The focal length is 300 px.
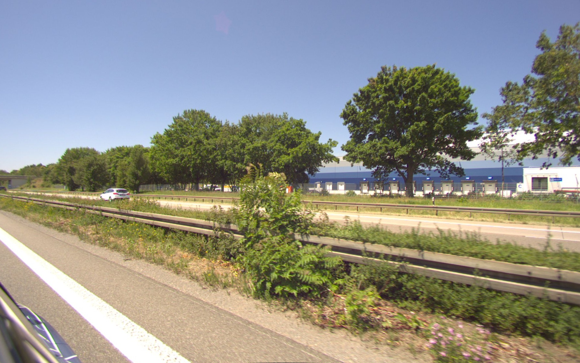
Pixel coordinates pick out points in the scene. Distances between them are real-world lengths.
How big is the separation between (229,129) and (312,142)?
66.8ft

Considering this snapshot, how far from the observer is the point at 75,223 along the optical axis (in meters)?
11.0

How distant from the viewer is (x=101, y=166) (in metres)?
79.7

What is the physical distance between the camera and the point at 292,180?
208 ft

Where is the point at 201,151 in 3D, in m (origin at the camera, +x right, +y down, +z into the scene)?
(-15.79, -5.30, 56.85)

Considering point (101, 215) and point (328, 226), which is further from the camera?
point (328, 226)

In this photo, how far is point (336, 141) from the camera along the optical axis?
50.1m

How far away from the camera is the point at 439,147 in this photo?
33.7 m

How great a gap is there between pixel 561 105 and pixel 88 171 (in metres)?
92.1

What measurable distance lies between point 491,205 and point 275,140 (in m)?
32.7

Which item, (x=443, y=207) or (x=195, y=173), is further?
(x=195, y=173)

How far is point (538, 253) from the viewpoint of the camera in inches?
117

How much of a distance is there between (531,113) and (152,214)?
35.0m

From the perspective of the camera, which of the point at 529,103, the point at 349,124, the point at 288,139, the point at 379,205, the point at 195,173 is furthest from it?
the point at 195,173

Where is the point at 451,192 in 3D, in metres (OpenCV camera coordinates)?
(21.15, 1.44, 38.38)

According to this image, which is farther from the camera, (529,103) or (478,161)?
(478,161)

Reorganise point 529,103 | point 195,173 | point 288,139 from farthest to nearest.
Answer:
point 195,173
point 288,139
point 529,103

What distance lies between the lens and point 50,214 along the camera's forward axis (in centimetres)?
1438

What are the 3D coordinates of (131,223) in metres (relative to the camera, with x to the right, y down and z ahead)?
(-5.42, 1.47, 10.63)

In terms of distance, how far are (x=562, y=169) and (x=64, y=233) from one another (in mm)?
81069

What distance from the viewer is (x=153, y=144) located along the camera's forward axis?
77.3 meters

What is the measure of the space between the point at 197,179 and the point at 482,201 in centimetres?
6050

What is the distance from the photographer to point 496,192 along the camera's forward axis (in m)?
31.0
